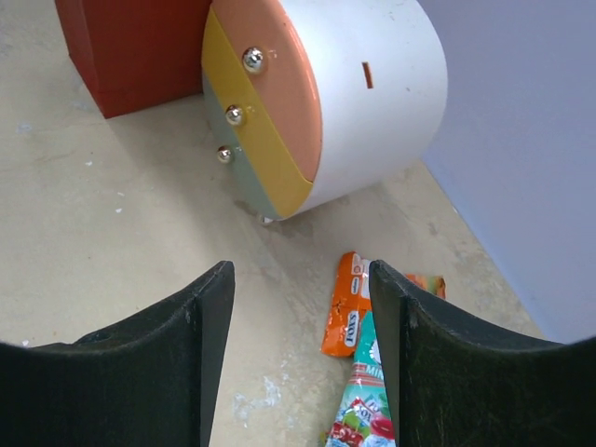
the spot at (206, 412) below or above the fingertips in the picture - Below
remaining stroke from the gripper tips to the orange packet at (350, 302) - 14 centimeters
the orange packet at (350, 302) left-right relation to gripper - Right
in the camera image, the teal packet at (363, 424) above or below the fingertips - Below
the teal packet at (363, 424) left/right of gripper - Right
